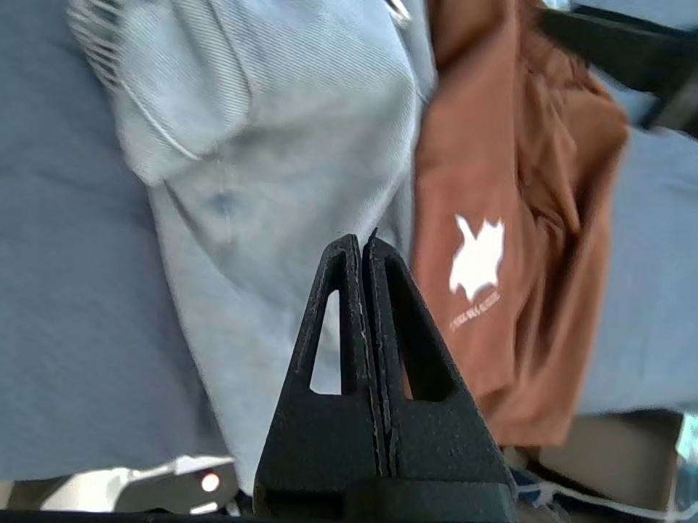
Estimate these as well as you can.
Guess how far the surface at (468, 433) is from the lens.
8 centimetres
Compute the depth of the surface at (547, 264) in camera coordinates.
46 centimetres
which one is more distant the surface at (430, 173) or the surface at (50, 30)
the surface at (430, 173)
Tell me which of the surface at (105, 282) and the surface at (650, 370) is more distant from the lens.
the surface at (650, 370)
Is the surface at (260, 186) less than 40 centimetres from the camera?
yes
